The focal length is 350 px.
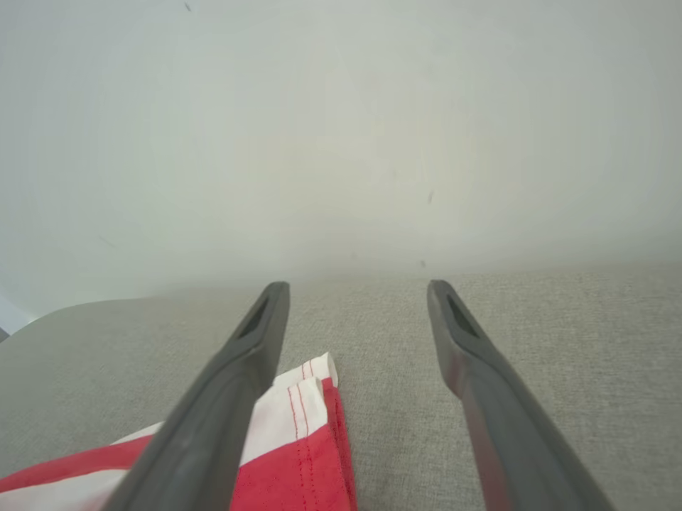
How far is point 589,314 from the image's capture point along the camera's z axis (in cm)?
16.4

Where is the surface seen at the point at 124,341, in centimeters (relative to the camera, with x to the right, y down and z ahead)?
(-14.6, 5.9, 24.6)

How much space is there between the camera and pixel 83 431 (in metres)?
0.19

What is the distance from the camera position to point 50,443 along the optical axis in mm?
190

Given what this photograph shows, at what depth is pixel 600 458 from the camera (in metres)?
0.12

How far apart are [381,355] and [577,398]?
8.8 cm

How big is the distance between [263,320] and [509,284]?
158mm

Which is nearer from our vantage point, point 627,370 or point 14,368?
point 627,370

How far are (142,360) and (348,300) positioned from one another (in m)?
0.13

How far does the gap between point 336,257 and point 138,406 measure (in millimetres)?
243

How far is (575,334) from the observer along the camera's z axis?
157 mm

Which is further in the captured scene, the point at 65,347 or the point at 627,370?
the point at 65,347

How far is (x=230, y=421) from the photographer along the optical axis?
6.9cm

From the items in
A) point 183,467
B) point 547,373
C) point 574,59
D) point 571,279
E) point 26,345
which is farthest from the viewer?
point 26,345

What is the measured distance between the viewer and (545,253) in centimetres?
30.5

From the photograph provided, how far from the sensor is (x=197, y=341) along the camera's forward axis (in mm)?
226

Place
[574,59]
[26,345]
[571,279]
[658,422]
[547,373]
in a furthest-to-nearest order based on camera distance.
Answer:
[26,345], [574,59], [571,279], [547,373], [658,422]

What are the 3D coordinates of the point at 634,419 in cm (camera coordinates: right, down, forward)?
(11.2, 6.3, 12.1)

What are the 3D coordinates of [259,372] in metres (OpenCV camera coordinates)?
(-0.019, 0.027, 0.083)

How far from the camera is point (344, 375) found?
0.571 feet

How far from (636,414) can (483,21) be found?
9.87 inches

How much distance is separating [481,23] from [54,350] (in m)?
0.38
